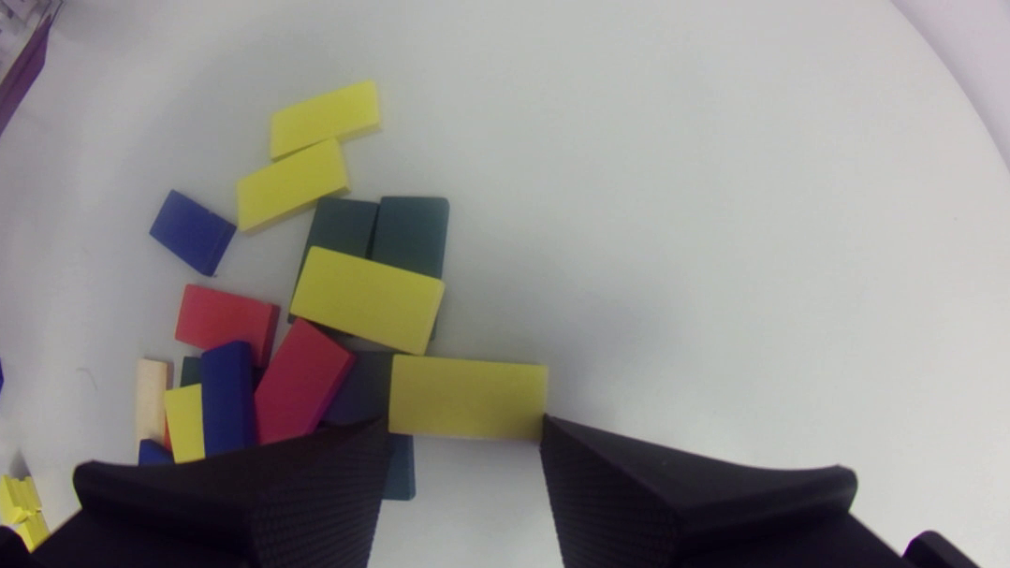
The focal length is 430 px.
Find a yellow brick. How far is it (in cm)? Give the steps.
Location: (360, 296)
Endpoints: (356, 335), (376, 263)
Size in pixels = sqrt((376 - 356)**2 + (335 - 263)**2) = 75 px
Actual size ~ 2.1 cm
Depth = focal length * actual size / size in pixels = 430 * 2.1 / 75 = 12.0 cm
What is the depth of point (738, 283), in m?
0.116
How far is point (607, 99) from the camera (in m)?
0.128
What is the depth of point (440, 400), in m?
0.125
